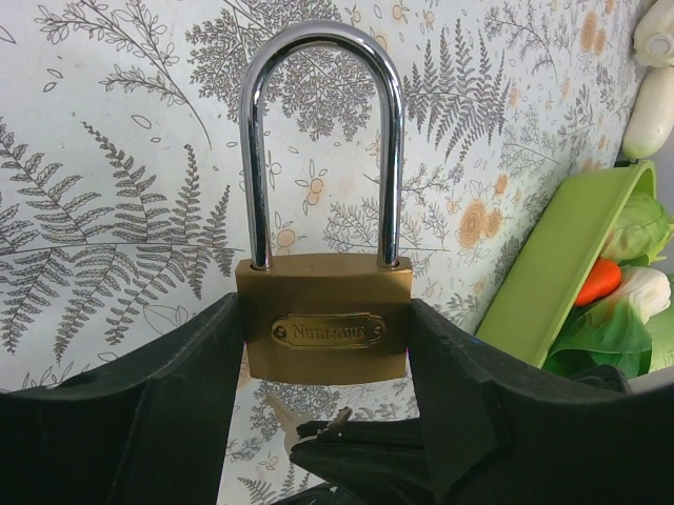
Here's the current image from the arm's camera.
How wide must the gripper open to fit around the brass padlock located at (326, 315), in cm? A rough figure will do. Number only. 5
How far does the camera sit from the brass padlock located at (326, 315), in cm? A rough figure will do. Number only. 13
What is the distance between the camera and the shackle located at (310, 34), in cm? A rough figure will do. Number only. 10
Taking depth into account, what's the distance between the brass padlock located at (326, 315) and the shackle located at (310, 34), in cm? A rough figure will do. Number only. 8
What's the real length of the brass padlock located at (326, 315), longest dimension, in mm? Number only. 112
